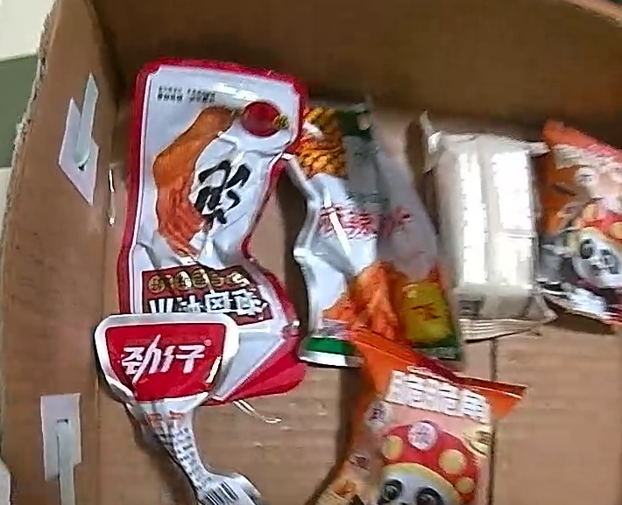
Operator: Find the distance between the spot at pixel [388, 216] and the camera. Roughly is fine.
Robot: 26 centimeters
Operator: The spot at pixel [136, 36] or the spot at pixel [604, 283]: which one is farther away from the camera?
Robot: The spot at pixel [604, 283]
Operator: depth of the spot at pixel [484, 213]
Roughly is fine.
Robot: 25 centimeters
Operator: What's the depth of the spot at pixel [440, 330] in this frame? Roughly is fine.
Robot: 24 centimeters
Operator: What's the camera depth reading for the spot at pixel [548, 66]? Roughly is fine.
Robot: 25 centimeters
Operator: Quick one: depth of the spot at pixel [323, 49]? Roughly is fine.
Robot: 24 centimeters
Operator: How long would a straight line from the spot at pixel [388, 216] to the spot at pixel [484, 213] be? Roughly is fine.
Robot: 5 centimeters
